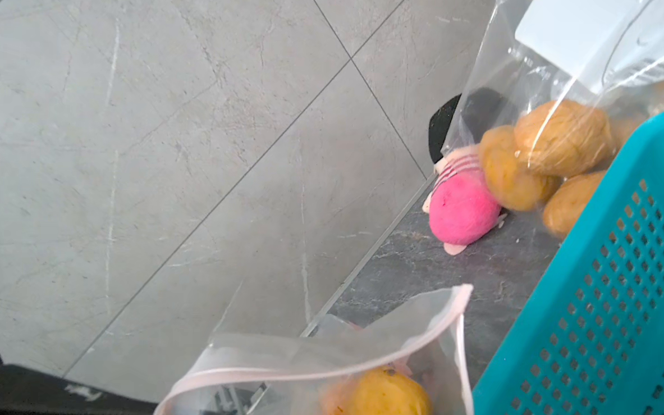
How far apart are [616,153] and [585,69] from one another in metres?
0.064

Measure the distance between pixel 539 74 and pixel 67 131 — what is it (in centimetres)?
45.1

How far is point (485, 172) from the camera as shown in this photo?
1.182 feet

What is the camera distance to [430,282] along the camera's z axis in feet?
1.363

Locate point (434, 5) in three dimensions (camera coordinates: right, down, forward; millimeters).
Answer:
(154, -271, 571)

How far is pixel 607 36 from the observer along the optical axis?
238 millimetres

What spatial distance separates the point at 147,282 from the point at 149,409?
402 millimetres

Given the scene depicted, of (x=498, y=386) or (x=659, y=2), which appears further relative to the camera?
(x=659, y=2)

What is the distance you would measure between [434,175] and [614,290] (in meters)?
0.427

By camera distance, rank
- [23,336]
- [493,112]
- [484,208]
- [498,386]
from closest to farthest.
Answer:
[498,386] < [493,112] < [484,208] < [23,336]

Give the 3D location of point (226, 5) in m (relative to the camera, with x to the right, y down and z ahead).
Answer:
(-0.112, -0.206, 0.467)

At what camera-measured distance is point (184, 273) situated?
1.652 feet

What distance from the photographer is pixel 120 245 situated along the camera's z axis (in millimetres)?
472

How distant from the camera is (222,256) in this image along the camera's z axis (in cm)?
51.8

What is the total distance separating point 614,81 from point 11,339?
2.008 ft

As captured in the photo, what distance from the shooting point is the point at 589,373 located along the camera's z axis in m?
0.211

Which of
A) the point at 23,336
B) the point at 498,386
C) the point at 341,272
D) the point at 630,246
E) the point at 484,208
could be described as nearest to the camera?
the point at 498,386

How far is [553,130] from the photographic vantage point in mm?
269

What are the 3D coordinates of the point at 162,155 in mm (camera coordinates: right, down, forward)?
(-189, -52, 471)

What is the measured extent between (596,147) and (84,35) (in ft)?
1.562

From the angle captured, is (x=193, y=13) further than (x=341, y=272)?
No

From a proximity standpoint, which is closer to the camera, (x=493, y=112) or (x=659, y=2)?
(x=659, y=2)

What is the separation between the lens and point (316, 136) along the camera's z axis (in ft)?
1.762
